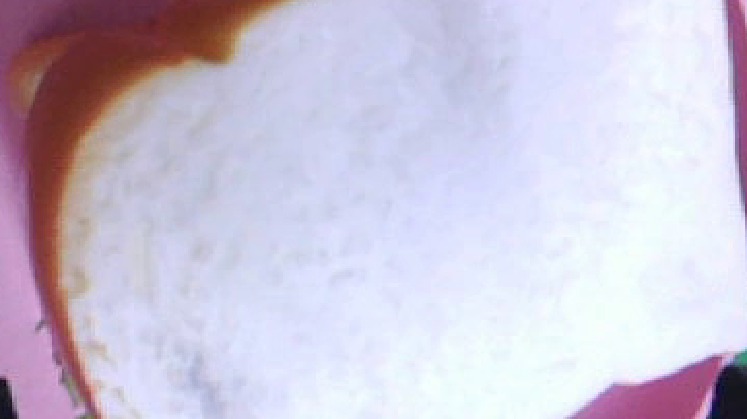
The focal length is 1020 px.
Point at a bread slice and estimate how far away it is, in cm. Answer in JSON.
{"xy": [399, 195], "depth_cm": 16.6}
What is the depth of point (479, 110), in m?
0.168
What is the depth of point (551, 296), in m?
0.185
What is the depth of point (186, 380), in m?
0.161
